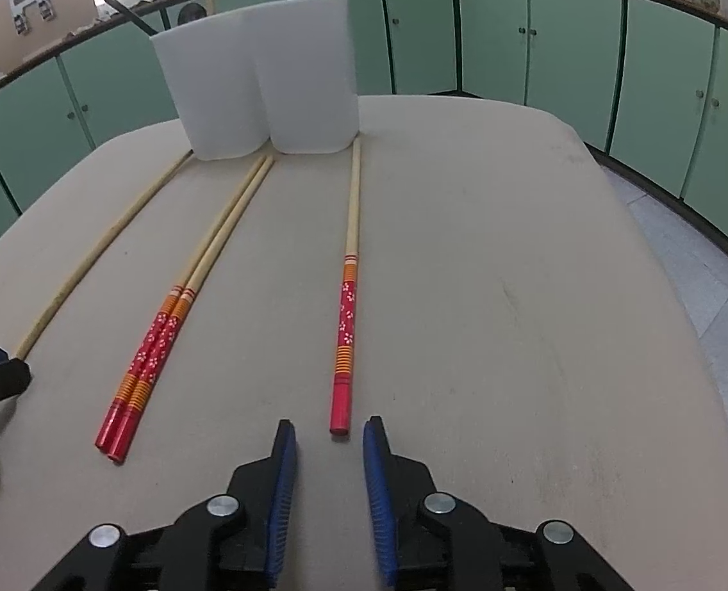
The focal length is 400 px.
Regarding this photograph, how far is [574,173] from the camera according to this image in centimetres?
24.3

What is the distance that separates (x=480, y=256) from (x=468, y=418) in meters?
0.09

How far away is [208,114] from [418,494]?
0.30 meters

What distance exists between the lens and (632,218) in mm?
202

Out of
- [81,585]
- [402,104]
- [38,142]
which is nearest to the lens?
[81,585]

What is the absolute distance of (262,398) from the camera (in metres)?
0.14

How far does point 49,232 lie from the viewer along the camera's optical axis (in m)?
0.27

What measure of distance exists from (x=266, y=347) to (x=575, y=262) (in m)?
0.15

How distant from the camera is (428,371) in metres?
0.14

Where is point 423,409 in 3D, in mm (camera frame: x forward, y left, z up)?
(127, -20, -38)

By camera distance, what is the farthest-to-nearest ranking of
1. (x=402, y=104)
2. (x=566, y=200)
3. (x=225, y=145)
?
(x=402, y=104) > (x=225, y=145) > (x=566, y=200)

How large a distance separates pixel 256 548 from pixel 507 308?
13.2 centimetres

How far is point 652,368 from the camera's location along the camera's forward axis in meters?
0.13

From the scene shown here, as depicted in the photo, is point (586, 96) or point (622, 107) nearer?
point (622, 107)

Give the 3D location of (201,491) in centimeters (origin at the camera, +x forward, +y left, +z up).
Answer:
(10.9, 5.2, -6.4)

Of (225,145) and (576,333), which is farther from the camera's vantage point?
(225,145)

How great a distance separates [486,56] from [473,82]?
0.640 ft

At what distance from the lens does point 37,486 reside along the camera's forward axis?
0.344 ft

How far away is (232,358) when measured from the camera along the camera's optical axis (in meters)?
0.15

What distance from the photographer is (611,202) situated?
0.705 feet

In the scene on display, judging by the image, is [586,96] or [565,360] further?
[586,96]

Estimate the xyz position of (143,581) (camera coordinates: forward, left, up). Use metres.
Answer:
(0.053, 0.042, -0.056)

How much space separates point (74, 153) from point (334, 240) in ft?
5.32
